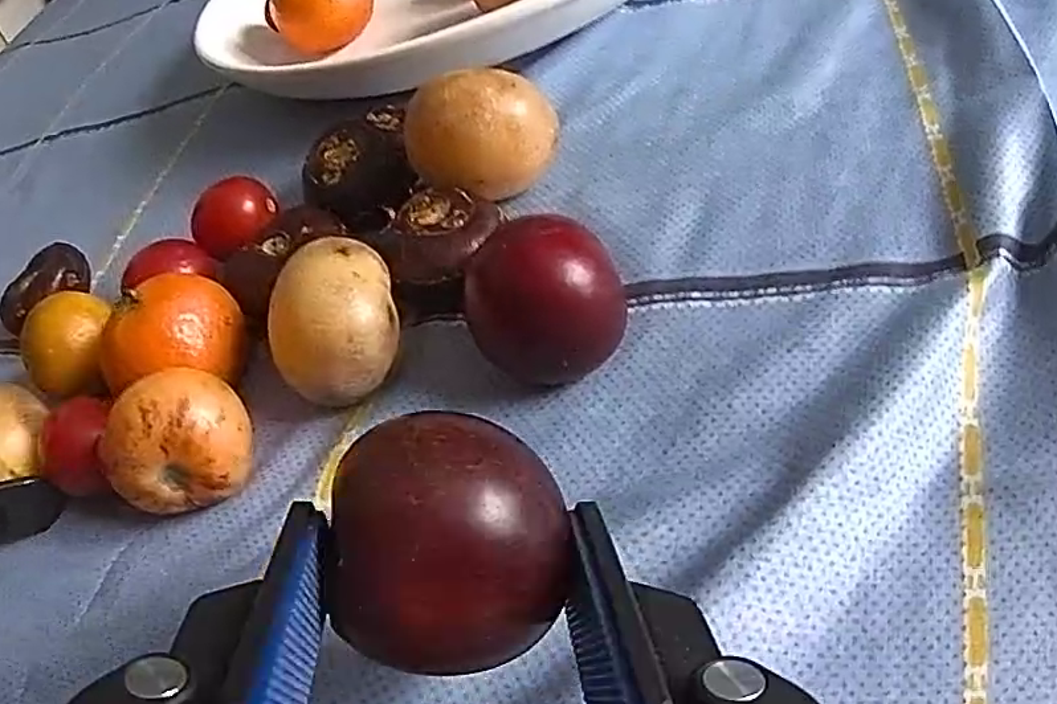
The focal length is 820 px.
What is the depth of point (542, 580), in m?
0.11
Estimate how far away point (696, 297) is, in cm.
20.3
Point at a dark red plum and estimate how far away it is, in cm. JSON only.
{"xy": [451, 540], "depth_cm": 10.7}
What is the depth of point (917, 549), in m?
0.14
